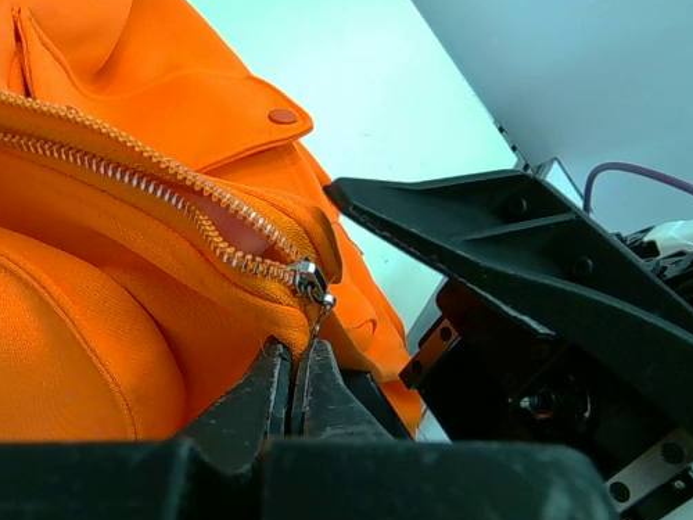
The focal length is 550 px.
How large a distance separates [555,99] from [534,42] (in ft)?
0.245

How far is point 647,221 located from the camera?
0.740 m

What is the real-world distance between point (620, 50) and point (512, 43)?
0.396ft

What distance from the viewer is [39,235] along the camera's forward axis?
0.558 feet

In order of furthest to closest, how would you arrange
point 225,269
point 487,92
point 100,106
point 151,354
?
1. point 487,92
2. point 100,106
3. point 151,354
4. point 225,269

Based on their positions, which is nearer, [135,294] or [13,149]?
[13,149]

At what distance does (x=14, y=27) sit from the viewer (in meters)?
0.210

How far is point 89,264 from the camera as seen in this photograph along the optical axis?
0.550ft

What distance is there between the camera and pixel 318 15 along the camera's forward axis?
51.1cm

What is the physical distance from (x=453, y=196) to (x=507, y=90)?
0.607m

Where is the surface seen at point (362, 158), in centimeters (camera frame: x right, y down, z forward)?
(1.3, -8.7, 47.9)

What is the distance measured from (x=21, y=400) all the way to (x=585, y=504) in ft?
0.524

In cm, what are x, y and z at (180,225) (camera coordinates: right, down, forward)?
(-4.4, -0.9, 14.4)

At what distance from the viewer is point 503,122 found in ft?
2.440

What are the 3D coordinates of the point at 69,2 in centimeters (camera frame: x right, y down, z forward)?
(-12.4, -11.5, 24.2)

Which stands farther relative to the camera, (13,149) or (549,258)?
(549,258)

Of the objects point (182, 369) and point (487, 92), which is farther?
point (487, 92)

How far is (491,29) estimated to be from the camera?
689 mm

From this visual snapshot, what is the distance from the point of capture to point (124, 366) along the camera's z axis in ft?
0.517

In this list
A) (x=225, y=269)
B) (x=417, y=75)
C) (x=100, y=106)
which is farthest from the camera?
(x=417, y=75)

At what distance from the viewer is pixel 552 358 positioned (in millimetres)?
180

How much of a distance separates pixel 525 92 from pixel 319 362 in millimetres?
677

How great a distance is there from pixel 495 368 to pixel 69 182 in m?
0.151
